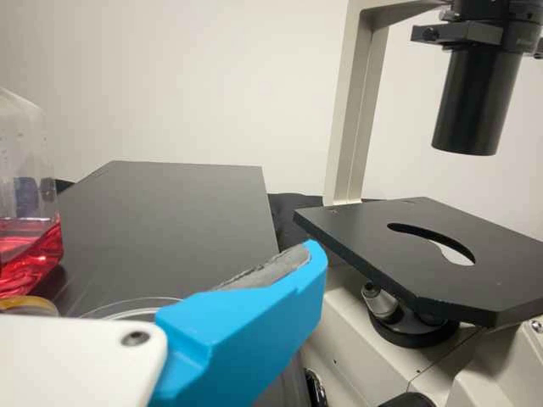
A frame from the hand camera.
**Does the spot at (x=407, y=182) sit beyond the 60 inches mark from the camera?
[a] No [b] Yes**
[a] No

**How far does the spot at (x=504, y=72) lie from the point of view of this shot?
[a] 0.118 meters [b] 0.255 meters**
[b] 0.255 meters

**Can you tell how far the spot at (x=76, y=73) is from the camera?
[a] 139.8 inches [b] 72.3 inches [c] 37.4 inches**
[c] 37.4 inches

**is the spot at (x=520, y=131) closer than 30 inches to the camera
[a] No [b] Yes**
[a] No

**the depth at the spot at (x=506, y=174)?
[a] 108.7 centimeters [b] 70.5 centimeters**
[a] 108.7 centimeters

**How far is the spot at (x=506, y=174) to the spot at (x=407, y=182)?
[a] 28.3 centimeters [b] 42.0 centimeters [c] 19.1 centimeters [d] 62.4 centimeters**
[a] 28.3 centimeters

